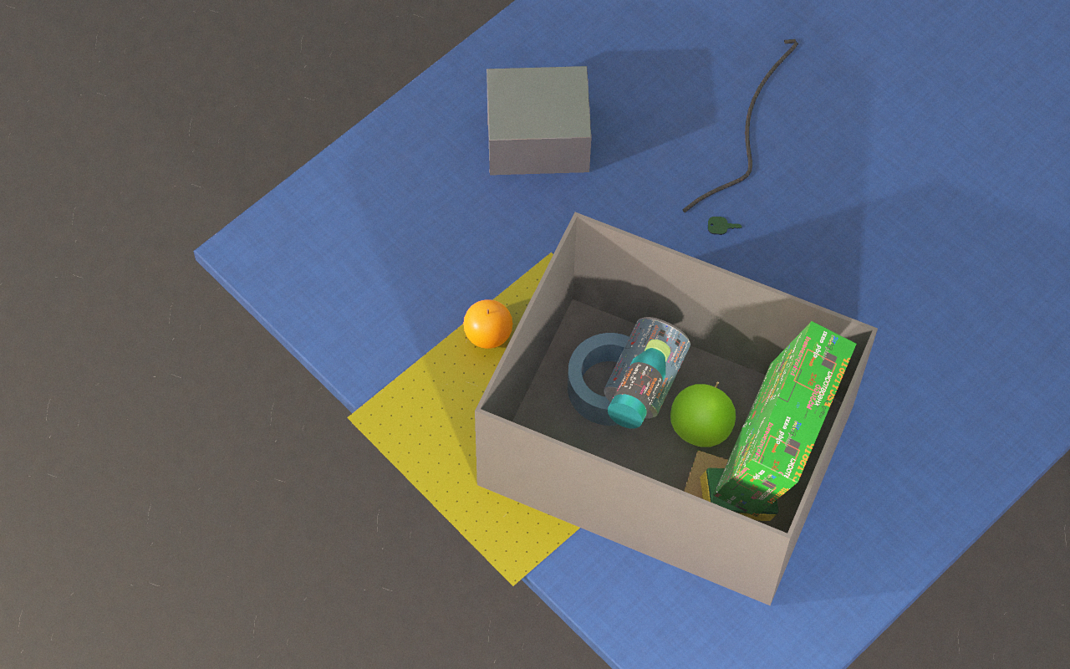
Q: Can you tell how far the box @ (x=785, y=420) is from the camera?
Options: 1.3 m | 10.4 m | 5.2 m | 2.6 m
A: 2.6 m
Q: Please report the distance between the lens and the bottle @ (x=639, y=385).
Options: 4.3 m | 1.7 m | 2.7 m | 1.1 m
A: 2.7 m
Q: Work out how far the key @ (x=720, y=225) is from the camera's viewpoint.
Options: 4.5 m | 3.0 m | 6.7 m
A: 3.0 m
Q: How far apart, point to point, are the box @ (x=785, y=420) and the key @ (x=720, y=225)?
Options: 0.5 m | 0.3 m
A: 0.5 m
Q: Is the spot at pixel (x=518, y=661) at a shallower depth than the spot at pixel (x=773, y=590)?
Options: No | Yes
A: No
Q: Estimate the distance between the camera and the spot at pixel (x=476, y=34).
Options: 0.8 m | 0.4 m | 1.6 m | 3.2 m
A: 3.2 m
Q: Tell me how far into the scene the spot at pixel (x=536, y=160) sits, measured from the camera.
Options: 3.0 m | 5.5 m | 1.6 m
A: 3.0 m
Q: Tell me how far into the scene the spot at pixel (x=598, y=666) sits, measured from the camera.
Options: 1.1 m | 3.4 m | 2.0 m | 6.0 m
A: 3.4 m
